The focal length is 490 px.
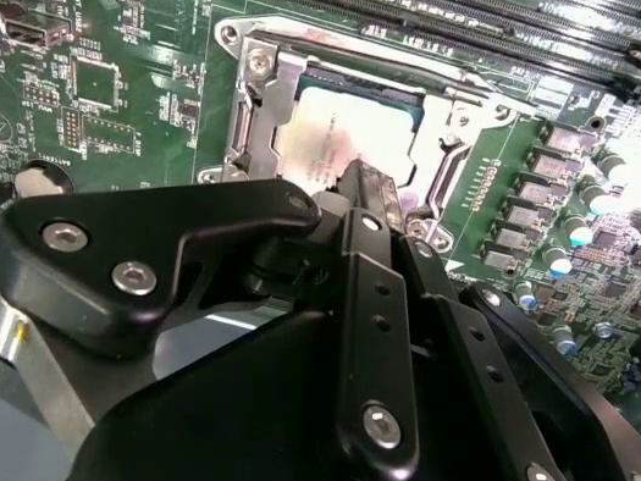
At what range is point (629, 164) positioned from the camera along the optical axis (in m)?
0.17

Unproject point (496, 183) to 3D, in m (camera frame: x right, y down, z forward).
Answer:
(0.065, -0.021, 0.177)

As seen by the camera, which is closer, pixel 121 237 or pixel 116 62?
pixel 121 237

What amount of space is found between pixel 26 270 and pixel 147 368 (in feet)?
0.07

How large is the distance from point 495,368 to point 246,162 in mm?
120

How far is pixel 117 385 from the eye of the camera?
2.80 inches

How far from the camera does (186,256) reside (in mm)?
88

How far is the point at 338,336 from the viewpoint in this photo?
8.1cm

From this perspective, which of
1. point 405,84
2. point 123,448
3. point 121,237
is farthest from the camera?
point 405,84

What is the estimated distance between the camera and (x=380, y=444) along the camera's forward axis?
0.06m

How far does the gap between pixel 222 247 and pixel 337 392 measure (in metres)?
0.04

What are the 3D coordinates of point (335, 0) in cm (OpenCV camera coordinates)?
(0.5, -7.4, 14.6)

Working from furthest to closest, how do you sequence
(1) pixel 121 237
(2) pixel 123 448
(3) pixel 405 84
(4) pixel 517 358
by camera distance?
(3) pixel 405 84, (4) pixel 517 358, (1) pixel 121 237, (2) pixel 123 448

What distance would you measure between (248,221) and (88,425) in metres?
0.05

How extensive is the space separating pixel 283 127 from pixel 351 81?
0.03 metres

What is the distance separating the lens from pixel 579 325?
0.21 m

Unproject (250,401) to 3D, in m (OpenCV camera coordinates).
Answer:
(-0.010, 0.023, 0.070)

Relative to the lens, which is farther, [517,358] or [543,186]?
[543,186]

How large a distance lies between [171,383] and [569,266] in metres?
0.16

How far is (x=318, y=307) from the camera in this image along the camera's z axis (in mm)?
105

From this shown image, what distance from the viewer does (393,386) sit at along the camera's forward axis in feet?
0.24

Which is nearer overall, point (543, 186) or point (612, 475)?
point (612, 475)

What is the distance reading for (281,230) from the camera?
107mm
